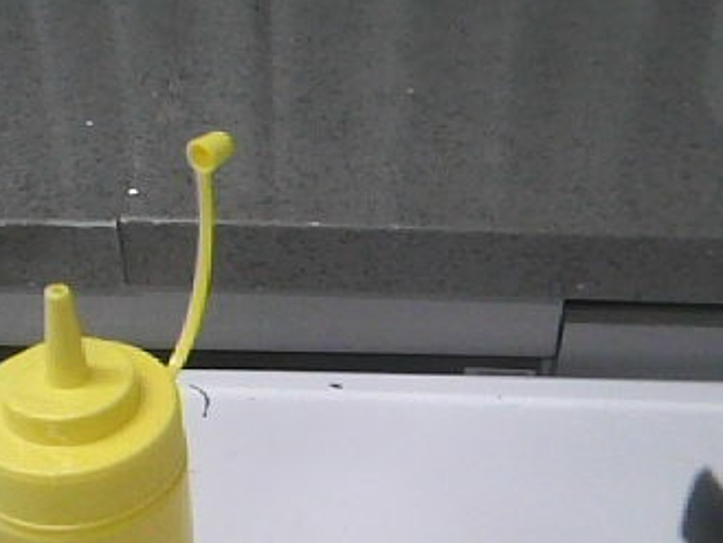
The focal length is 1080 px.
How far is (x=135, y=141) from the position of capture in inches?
23.42

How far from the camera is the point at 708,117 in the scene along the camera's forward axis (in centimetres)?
63.7

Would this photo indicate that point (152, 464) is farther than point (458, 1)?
No

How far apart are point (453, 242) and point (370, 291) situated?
0.05 m

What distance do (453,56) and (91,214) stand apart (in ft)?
0.92

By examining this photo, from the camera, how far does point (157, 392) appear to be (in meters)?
0.30

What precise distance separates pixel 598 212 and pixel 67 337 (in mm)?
324

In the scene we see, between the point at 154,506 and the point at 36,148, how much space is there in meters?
0.34

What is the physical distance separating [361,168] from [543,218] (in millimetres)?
101

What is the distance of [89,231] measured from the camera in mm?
523

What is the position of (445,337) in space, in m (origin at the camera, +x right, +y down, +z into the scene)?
(0.044, 0.035, 0.575)

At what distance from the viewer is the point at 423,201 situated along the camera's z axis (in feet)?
1.79

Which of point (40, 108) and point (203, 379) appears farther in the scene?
point (40, 108)

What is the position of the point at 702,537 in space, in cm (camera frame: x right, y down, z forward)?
(3.1, 2.5, 10.1)

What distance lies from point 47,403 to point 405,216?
0.906ft

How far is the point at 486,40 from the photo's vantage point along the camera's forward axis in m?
0.73

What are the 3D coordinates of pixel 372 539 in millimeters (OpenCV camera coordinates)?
(5, 119, 479)

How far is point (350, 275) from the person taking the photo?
0.54 m

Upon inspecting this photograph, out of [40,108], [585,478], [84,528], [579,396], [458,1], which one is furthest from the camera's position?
[458,1]

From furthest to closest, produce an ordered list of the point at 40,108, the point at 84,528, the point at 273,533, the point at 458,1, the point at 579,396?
the point at 458,1
the point at 40,108
the point at 579,396
the point at 273,533
the point at 84,528

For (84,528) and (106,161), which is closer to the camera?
(84,528)

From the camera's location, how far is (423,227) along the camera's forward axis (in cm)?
52.4

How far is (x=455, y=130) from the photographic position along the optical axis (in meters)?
0.61
